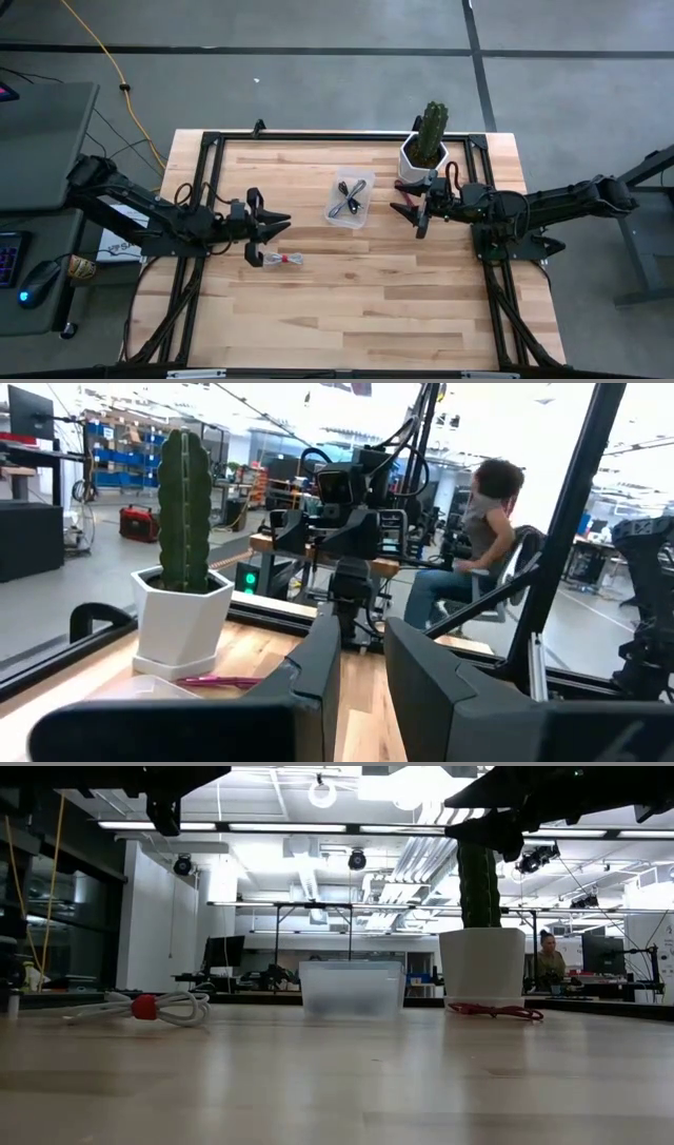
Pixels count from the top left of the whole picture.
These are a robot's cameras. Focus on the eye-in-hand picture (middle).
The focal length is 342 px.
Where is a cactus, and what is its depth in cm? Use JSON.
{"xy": [185, 508], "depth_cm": 47.7}
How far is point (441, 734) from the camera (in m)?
0.069
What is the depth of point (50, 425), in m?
3.500
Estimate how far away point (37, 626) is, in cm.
208.8
